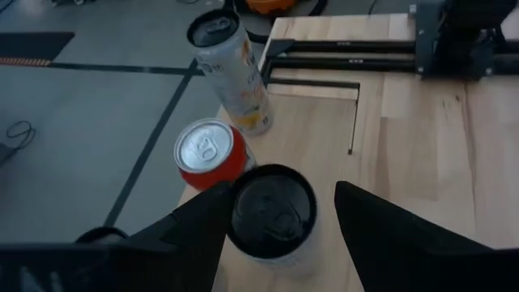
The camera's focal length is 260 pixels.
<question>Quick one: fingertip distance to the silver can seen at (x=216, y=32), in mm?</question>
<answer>Around 193 mm, I'd say.</answer>
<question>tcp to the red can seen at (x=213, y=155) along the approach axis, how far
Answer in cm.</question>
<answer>I'd say 10.4 cm.</answer>
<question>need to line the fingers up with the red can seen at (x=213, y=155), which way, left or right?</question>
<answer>Should be left.</answer>
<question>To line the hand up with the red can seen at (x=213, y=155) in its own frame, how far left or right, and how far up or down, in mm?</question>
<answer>Move the gripper 50 mm left and 24 mm down.</answer>
